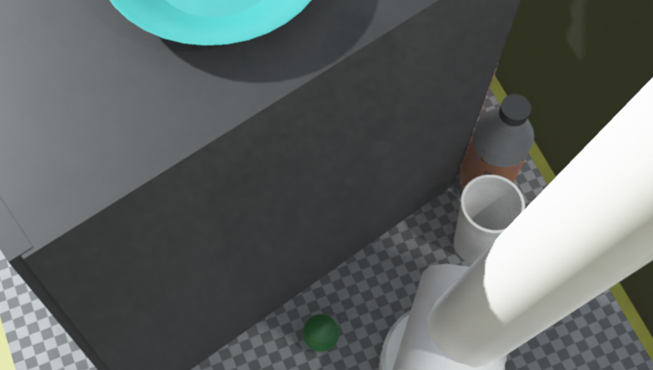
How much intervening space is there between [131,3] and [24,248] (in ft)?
0.592

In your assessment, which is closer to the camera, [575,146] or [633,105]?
[633,105]

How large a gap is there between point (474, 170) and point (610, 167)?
1.681 feet

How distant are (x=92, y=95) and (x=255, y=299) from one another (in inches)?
14.49

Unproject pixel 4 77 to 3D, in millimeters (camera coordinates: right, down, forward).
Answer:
(-216, -72, 599)

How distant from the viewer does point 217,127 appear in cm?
58.7

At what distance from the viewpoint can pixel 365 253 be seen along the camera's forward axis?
1016mm

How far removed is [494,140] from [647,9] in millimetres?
539

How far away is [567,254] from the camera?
1.782ft

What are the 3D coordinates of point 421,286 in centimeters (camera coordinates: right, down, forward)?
(9.2, 9.7, 85.8)

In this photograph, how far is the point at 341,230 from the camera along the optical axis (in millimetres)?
914

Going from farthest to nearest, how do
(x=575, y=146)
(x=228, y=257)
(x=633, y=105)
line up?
(x=575, y=146) → (x=228, y=257) → (x=633, y=105)

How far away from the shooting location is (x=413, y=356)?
808 millimetres

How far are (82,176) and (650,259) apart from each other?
0.351 meters

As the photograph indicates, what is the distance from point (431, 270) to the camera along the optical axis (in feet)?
2.803

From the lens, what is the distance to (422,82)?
0.739 metres

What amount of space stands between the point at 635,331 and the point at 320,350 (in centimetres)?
93.6

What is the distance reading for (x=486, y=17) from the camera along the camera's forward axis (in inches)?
28.32

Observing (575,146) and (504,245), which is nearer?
(504,245)

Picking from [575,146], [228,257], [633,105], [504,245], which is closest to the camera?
[633,105]

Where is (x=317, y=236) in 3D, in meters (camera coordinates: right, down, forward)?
(-0.009, 0.050, 0.878)

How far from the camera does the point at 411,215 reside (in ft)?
3.407
